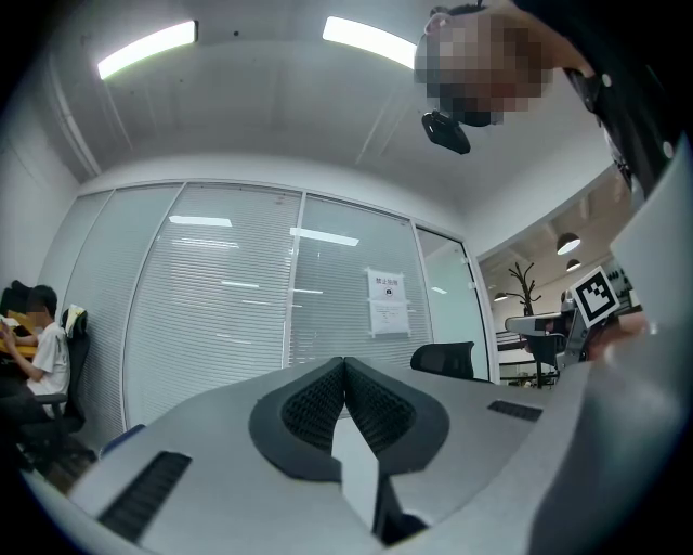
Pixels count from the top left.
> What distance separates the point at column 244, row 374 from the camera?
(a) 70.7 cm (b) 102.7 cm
(a)
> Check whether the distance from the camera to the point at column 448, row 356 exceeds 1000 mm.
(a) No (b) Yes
(a)
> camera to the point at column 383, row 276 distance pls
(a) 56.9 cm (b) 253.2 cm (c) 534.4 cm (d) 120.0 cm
(d)
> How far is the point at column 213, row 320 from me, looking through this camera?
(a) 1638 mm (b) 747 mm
(b)
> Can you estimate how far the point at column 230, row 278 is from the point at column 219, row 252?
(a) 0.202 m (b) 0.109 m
(a)
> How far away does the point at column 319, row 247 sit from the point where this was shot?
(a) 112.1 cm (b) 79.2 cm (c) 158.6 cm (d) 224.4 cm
(a)
